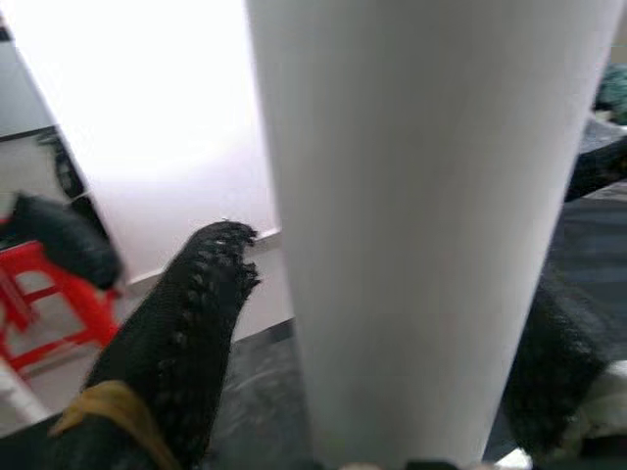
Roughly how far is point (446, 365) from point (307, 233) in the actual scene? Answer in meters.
Approximately 0.029m.
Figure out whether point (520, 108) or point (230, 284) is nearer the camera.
Looks like point (520, 108).
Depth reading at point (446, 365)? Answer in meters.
Roughly 0.060m from the viewpoint.
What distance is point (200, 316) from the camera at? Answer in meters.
I'd estimate 0.066m.
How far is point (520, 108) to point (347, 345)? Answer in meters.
Roughly 0.042m in a straight line.
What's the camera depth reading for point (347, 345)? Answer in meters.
0.063m, roughly.
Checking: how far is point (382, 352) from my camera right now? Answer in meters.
Around 0.060m.
